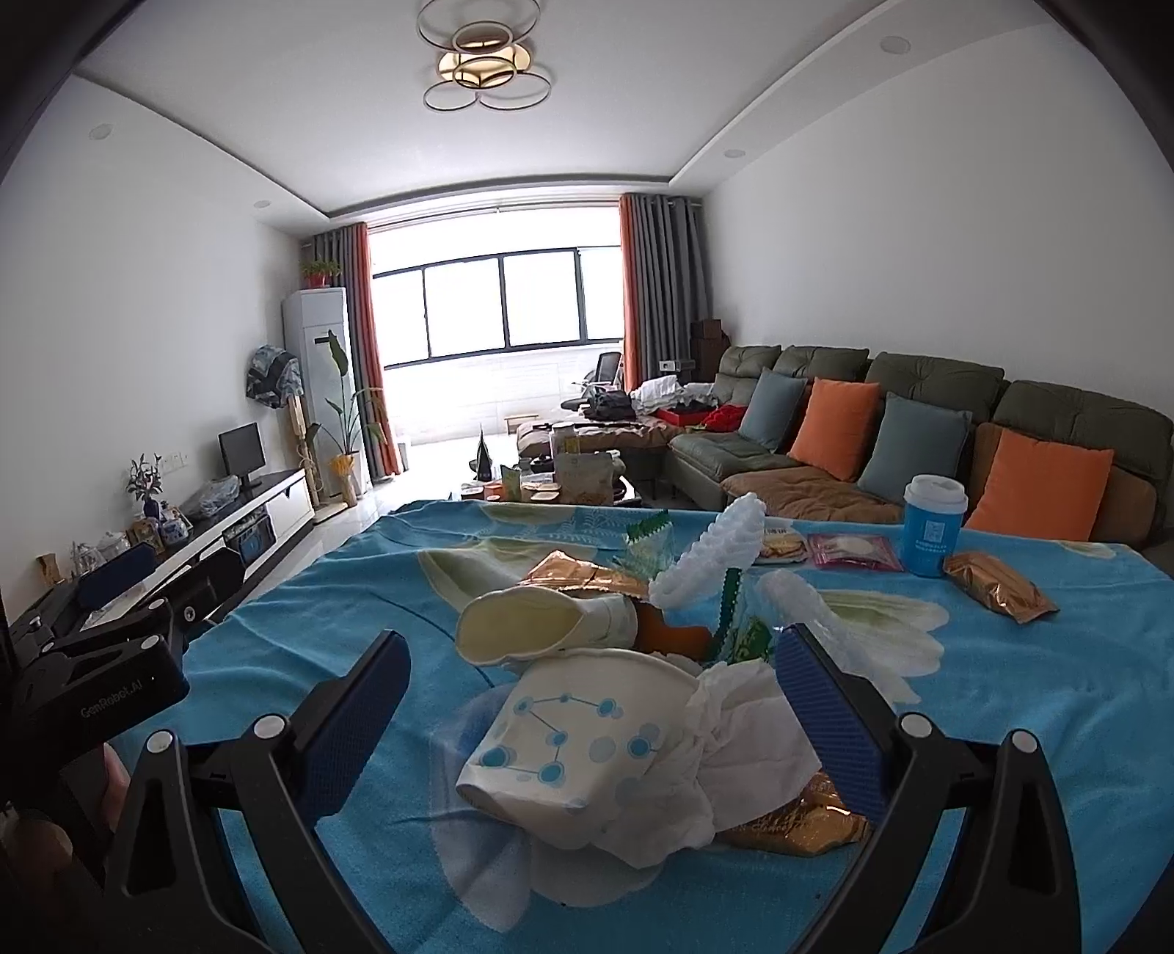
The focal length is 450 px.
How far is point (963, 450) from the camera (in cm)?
110.1
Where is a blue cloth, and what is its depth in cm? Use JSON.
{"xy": [438, 872], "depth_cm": 13.0}
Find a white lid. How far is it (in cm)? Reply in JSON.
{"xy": [931, 492], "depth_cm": 30.0}
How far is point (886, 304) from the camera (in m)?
1.692
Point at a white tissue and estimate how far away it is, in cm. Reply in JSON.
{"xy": [731, 541], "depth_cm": 21.2}
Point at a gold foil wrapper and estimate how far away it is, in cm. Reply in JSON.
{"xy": [817, 823], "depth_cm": 13.3}
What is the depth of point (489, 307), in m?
4.297
